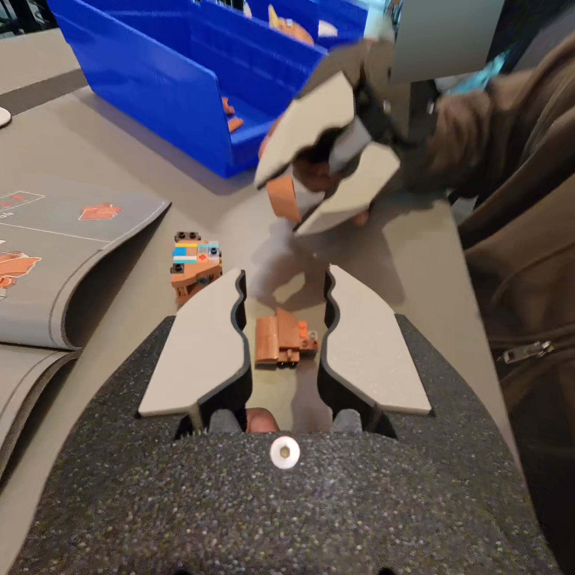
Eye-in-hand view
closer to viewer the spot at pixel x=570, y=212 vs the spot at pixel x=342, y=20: the spot at pixel x=570, y=212
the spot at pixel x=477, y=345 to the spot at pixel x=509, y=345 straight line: 2.3 centimeters
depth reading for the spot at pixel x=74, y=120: 30.2 centimeters
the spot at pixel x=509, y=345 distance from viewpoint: 21.4 centimeters
